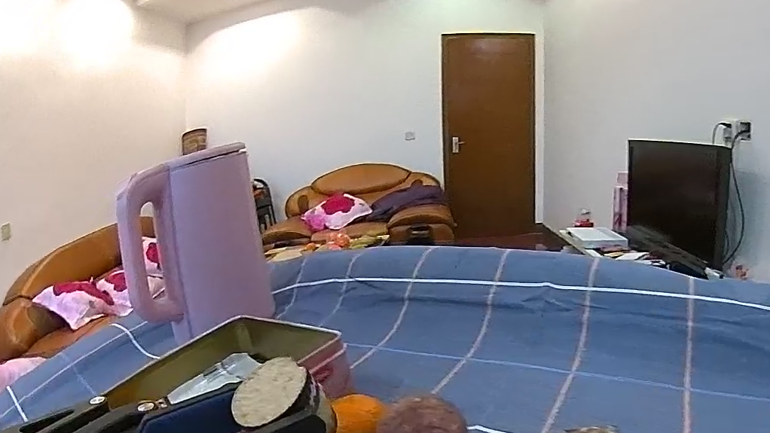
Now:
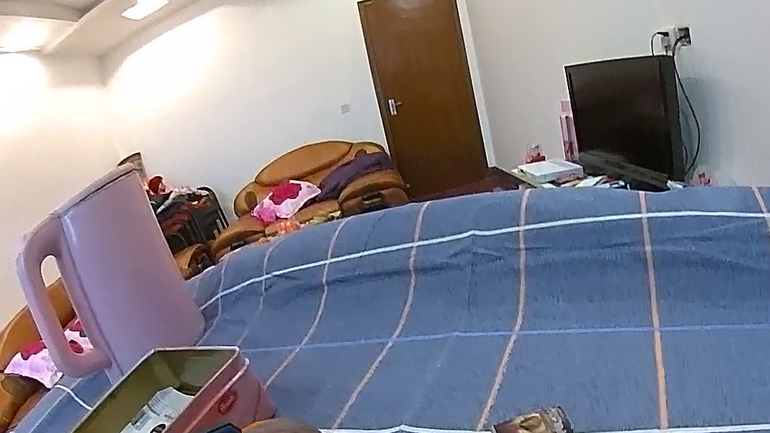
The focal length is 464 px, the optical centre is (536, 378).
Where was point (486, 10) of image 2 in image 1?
[561, 68]
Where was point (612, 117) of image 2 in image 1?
[662, 196]
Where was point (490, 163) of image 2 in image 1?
[538, 219]
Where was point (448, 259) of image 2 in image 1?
[522, 302]
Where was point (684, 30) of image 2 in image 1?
[746, 125]
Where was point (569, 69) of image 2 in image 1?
[632, 143]
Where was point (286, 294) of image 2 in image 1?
[365, 300]
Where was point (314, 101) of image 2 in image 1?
[382, 122]
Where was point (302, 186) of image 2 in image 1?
[355, 202]
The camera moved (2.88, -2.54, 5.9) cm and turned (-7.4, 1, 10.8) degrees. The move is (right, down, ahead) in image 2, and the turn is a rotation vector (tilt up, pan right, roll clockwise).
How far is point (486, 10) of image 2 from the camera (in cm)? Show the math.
Same point in image 1: (561, 68)
Lens distortion: too large to triangulate
Depth by eye ≈ 275.4 cm
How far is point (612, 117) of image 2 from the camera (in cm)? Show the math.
Same point in image 1: (662, 196)
Lens distortion: too large to triangulate
Depth by eye ≈ 157.1 cm
